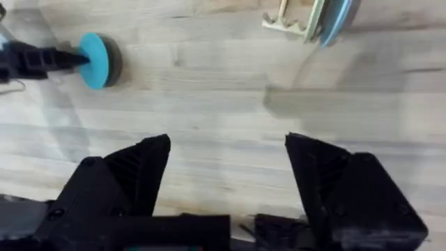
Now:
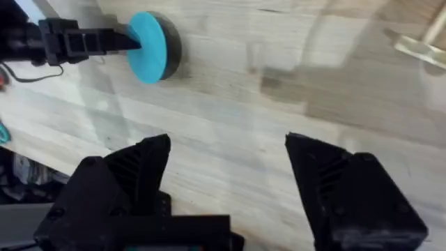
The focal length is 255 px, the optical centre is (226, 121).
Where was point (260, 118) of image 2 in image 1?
[190, 101]
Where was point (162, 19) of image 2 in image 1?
[104, 37]
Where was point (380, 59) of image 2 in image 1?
[258, 36]
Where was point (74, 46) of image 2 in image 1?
[32, 61]
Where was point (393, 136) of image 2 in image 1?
[283, 91]
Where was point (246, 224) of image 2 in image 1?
[198, 202]
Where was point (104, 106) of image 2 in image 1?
[66, 121]
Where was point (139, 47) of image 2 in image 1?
[88, 61]
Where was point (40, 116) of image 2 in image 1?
[9, 146]
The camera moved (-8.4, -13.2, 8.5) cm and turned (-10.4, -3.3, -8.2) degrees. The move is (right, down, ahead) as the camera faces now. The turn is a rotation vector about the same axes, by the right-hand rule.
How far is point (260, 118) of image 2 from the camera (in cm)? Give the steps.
Match in image 1: (190, 101)
Lens distortion: small
With the camera's turn undone = (190, 101) rotated by (10.4, 3.3, 8.2) degrees = (211, 50)
Parallax in y = 50 - 118 = -68 px
Pixels from centre = 50 - 121 = -71 px
Depth = (focal length · move down - pixels from centre · move ahead) / parallax = (255 · (-13.2) - (-71) · 8.5) / (-68) = (-3366 - (-603.5)) / (-68) = -2762.5 / (-68) = 40.6 cm
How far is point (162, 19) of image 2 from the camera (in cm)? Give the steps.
Match in image 1: (104, 37)
Lens distortion: small
With the camera's turn undone = (104, 37) rotated by (10.4, 3.3, 8.2) degrees = (129, -32)
Parallax in y = -32 - 19 = -51 px
Pixels from centre = -32 - 121 = -153 px
Depth = (focal length · move down - pixels from centre · move ahead) / parallax = (255 · (-13.2) - (-153) · 8.5) / (-51) = (-3366 - (-1300.5)) / (-51) = -2065.5 / (-51) = 40.5 cm
